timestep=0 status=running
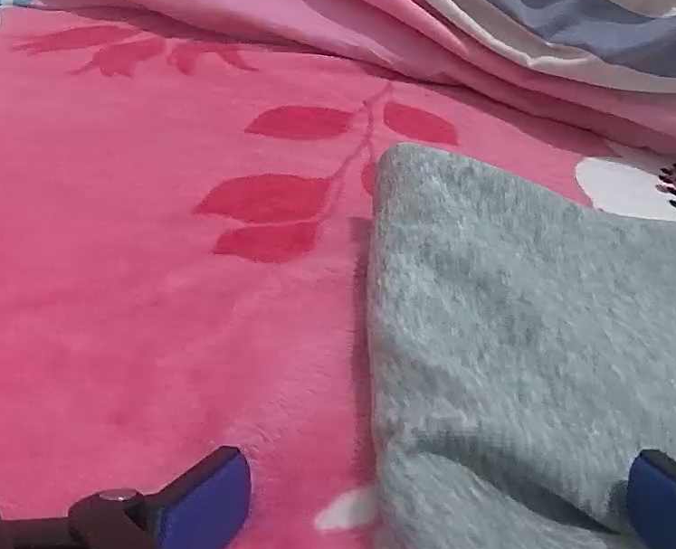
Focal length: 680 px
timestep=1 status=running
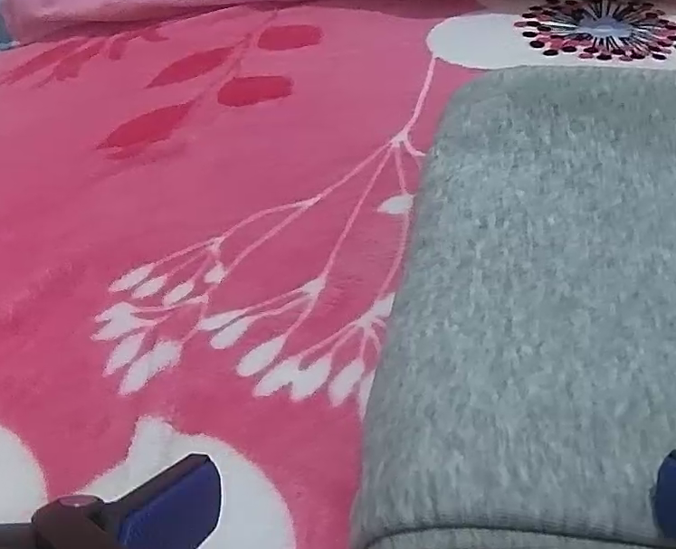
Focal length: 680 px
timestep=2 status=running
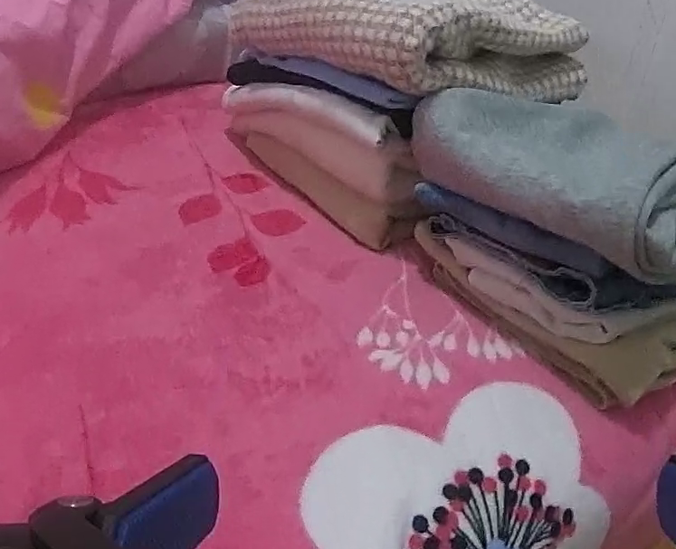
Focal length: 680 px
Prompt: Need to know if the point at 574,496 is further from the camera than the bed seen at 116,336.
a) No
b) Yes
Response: a) No

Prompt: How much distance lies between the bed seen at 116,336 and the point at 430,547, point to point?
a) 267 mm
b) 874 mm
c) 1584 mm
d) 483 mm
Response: a) 267 mm

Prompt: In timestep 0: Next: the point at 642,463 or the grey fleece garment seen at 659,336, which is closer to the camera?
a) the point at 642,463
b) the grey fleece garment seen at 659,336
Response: a) the point at 642,463

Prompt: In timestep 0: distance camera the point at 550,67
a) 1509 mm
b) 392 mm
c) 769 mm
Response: b) 392 mm

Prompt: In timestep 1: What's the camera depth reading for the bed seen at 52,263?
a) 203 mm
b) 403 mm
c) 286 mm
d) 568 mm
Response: c) 286 mm

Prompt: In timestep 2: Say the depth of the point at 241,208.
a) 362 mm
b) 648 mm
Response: b) 648 mm

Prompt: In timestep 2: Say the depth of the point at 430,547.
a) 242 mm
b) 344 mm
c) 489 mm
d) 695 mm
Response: b) 344 mm

